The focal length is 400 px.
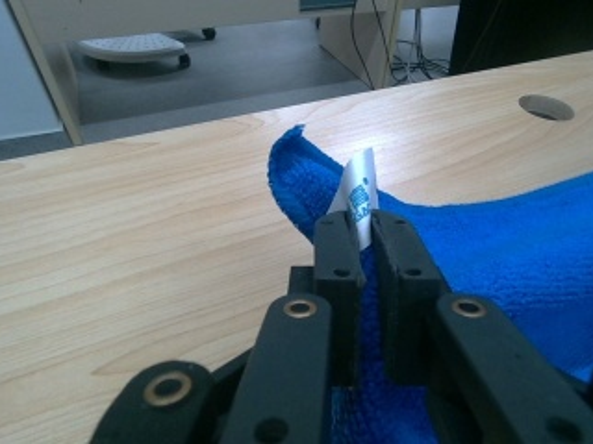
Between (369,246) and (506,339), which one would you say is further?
(369,246)

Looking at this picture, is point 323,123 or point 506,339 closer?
point 506,339

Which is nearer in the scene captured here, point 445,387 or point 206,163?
point 445,387

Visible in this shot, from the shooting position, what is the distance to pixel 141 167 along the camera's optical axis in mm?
276

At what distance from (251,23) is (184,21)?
0.214 metres

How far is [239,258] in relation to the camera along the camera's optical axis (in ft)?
0.720

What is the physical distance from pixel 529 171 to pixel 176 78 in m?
1.636

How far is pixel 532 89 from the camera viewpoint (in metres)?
0.382

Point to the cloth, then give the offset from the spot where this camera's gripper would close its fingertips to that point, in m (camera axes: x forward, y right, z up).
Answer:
(517, 267), offset (0.007, 0.053, -0.007)

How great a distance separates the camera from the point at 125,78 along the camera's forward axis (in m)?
1.661

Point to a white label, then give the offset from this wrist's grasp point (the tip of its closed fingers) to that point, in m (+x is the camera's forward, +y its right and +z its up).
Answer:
(360, 195), offset (0.016, 0.005, 0.016)

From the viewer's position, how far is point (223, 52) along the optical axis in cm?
187.7

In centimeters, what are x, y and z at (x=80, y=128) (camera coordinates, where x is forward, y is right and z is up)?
(138.3, -72.3, 31.4)

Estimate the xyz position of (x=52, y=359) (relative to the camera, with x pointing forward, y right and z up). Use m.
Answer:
(0.177, -0.104, -0.059)

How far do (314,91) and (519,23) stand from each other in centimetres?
76.2

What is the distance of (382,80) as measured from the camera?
1.619 m

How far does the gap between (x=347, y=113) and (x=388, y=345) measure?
28.2 cm

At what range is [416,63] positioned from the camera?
1737mm

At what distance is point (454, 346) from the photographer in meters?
0.061
